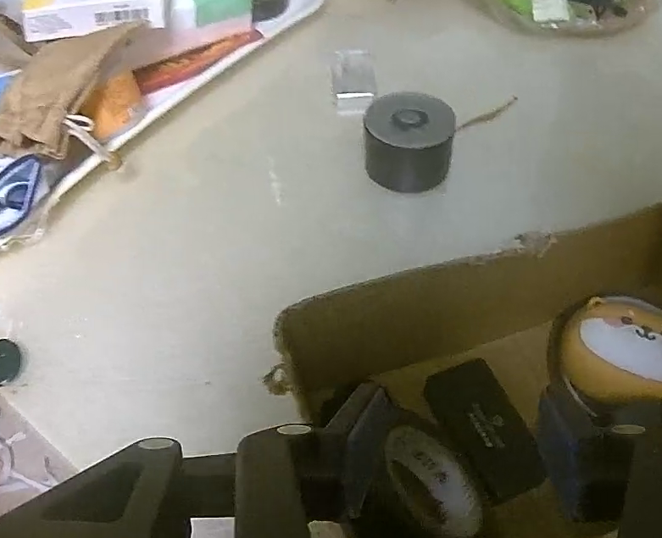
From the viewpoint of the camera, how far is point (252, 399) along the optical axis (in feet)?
1.034

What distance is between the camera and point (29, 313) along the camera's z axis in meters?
0.355

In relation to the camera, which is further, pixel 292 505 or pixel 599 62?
pixel 599 62

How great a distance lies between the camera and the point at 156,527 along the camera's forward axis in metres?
0.077

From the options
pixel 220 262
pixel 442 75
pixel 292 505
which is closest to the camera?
pixel 292 505

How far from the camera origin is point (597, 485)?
0.306 ft

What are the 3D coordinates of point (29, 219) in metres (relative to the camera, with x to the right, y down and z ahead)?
(-0.195, -0.030, 0.371)

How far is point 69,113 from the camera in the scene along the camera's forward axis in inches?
14.28

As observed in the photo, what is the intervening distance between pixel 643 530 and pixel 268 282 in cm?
30.9

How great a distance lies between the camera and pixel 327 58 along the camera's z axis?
514mm

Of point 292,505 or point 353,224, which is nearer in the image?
point 292,505

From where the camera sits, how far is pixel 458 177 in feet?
1.360

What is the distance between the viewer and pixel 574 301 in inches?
12.46

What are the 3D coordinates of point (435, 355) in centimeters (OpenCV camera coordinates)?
(5.2, 4.4, 31.2)

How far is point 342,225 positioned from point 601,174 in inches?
7.45

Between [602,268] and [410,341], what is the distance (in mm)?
107

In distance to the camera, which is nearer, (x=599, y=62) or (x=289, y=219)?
(x=289, y=219)

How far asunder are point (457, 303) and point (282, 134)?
0.219m

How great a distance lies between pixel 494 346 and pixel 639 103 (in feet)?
0.954

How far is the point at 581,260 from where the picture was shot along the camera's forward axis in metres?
0.294

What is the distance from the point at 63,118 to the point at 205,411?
19.7 centimetres

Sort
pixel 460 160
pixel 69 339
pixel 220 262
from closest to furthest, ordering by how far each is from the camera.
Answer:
pixel 69 339
pixel 220 262
pixel 460 160

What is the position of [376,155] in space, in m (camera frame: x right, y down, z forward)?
(0.028, -0.071, 0.392)
